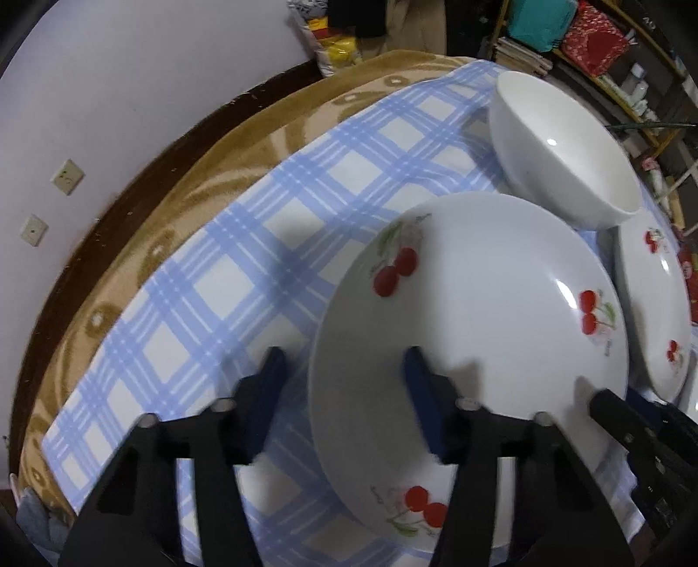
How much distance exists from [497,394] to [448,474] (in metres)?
0.051

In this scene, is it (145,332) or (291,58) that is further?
(291,58)

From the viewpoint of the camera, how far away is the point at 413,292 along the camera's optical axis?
0.425 feet

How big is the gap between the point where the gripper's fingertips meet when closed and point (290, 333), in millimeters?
29

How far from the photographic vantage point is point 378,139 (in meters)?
0.183

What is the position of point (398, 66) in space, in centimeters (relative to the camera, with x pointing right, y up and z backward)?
(7.2, 29.8, -27.3)

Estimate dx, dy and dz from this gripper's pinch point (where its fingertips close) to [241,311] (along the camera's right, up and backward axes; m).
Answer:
(-0.056, 0.020, -0.008)

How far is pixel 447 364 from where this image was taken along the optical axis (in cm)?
12.6

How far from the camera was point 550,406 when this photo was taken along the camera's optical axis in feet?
0.375

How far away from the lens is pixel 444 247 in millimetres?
133

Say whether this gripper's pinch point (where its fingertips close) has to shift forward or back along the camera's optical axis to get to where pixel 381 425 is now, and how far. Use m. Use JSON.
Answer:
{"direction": "back", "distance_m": 0.020}

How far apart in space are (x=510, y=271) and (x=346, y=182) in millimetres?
118

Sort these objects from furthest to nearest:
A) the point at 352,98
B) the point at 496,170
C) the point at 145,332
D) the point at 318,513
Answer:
the point at 352,98, the point at 496,170, the point at 145,332, the point at 318,513

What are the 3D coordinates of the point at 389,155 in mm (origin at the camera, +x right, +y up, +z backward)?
(32, 93, -177)

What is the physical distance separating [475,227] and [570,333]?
0.097 m

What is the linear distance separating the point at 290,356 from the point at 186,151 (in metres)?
0.929

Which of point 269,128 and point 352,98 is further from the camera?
point 269,128

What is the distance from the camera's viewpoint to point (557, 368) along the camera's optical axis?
0.396ft

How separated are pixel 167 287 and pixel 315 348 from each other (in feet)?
0.362

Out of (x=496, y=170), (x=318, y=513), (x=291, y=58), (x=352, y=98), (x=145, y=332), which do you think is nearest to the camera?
(x=318, y=513)

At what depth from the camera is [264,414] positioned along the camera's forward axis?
0.274 feet

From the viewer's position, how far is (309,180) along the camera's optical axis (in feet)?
0.563

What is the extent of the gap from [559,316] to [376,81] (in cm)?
29.0

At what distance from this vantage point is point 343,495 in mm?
83

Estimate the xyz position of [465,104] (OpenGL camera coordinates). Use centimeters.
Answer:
(11.6, 17.3, -19.8)

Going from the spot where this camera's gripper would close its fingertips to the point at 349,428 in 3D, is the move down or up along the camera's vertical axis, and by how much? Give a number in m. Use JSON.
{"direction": "down", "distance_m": 0.027}

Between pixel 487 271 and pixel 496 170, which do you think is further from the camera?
pixel 496 170
